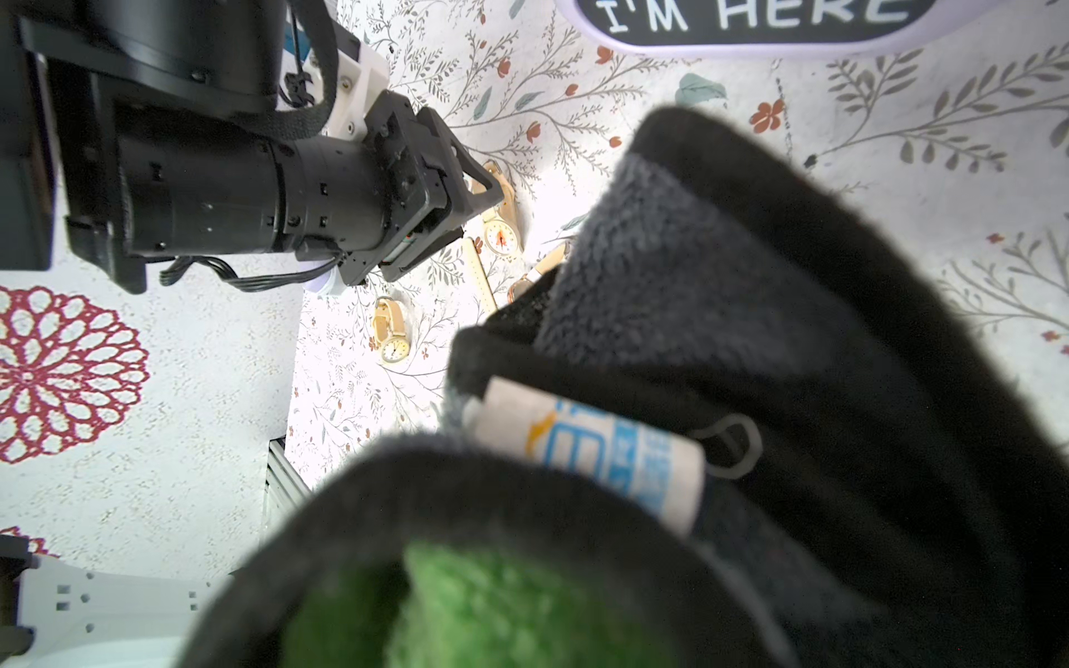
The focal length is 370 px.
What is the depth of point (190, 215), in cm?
13.4
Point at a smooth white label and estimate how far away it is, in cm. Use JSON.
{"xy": [532, 425], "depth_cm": 5.9}
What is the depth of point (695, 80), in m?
0.231
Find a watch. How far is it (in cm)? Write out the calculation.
Pixel: (387, 321)
Opposite edges: (381, 297), (397, 361)
Size in pixels = sqrt((397 - 381)**2 + (361 - 297)**2) = 66 px
Physical size ~ 7.3 cm
Depth = focal length * physical size / size in pixels = 370 * 7.3 / 66 = 40.9 cm
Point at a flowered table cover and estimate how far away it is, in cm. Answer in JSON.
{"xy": [933, 131], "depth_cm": 16.7}
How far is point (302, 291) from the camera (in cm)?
67.5
